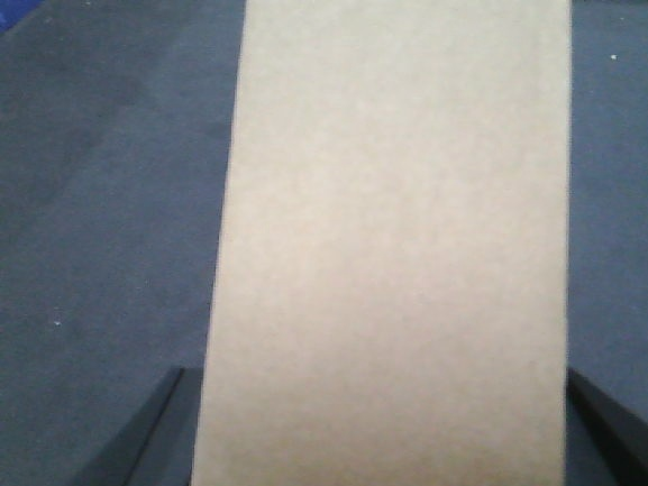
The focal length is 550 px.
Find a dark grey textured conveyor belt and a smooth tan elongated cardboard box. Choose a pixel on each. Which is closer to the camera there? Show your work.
Dark grey textured conveyor belt: pixel (102, 223), depth ≈ 53.5 cm
Smooth tan elongated cardboard box: pixel (393, 223), depth ≈ 7.9 cm
Comparison: 7.9 < 53.5
Closer to the camera: smooth tan elongated cardboard box
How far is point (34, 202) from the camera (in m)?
0.558
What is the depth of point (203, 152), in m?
0.606
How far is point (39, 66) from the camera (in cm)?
74.2
